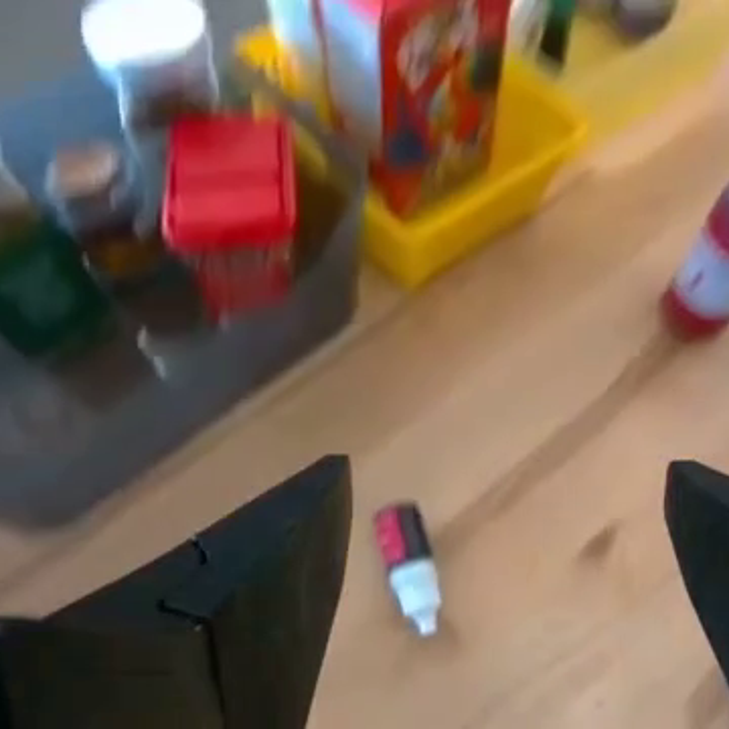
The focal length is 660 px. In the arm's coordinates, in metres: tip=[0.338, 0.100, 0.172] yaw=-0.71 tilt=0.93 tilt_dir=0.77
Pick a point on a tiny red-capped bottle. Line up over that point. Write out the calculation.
Tiny red-capped bottle: at (403, 563)
Spot straight below the gripper: (429, 656)
Error right in the image ≈ -0.012 m
Error up in the image ≈ 0.029 m
Image right, in the arm's axes = (cos(yaw), sin(yaw)) = (cos(-0.71), sin(-0.71)) = (0.758, -0.652)
Image up, in the arm's axes = (-sin(yaw), cos(yaw)) = (0.652, 0.758)
Move = error right × image right + error up × image up = -0.012 × (0.758, -0.652) + 0.029 × (0.652, 0.758) = (0.010, 0.030) m
New position = tip + move = (0.338, 0.100) + (0.010, 0.030) = (0.348, 0.130) m
Distance to move = √(0.010² + 0.030²) = 0.032 m
Lined up to begin with (within 0.02 m)? 0.032 ≥ 0.02, so no
